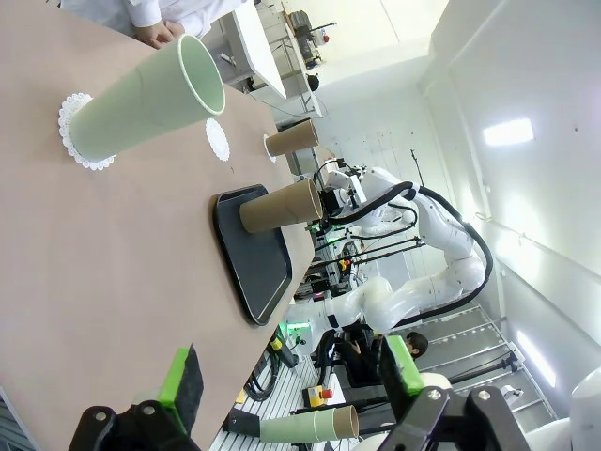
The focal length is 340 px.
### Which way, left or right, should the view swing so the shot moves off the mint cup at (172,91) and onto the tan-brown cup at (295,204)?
right

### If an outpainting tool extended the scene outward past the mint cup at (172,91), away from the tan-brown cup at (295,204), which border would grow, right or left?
left

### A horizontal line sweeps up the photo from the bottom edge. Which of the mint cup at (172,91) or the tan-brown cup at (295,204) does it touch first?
the tan-brown cup

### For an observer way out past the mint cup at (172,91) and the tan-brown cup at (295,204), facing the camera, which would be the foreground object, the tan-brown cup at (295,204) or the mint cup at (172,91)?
the tan-brown cup

